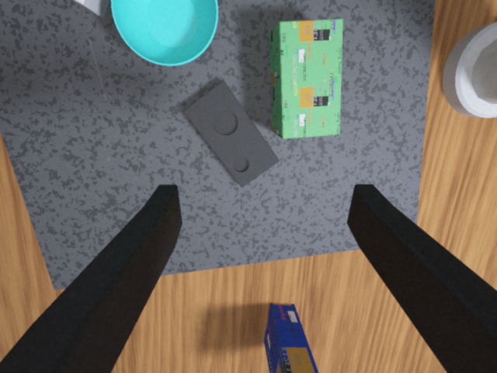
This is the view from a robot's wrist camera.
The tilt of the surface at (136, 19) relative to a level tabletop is 45 deg.
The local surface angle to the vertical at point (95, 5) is 0 deg.
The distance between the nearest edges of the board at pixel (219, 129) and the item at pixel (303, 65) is 1 cm.
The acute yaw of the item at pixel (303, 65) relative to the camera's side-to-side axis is 86 deg.
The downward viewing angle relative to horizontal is 72 deg.
